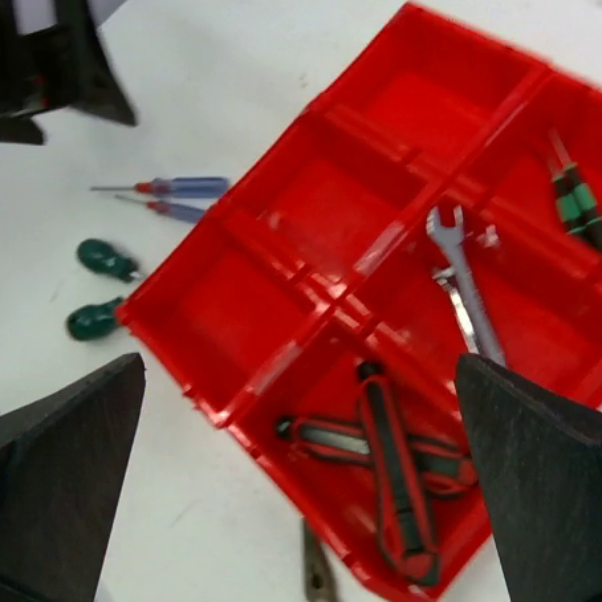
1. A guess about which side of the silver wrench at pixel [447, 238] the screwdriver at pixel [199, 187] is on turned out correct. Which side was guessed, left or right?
left
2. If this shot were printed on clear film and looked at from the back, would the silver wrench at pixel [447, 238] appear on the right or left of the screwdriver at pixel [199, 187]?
left
